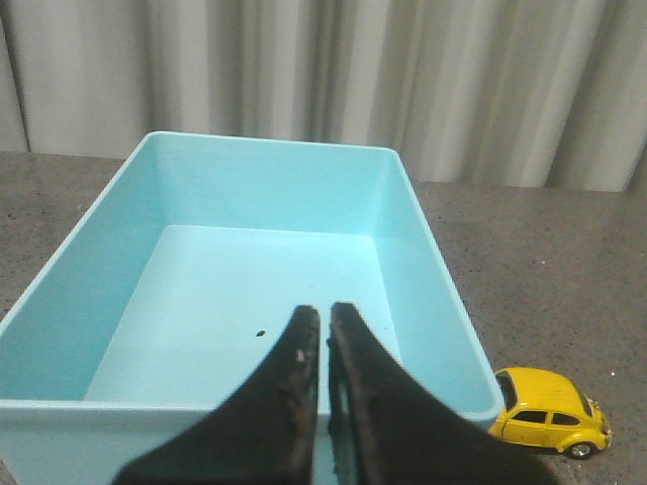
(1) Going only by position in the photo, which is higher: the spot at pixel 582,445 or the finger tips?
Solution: The finger tips.
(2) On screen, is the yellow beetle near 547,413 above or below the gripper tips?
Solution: Below.
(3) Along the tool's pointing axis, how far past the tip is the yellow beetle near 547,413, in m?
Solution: 0.156 metres.
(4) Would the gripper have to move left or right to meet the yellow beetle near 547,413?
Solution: Right.
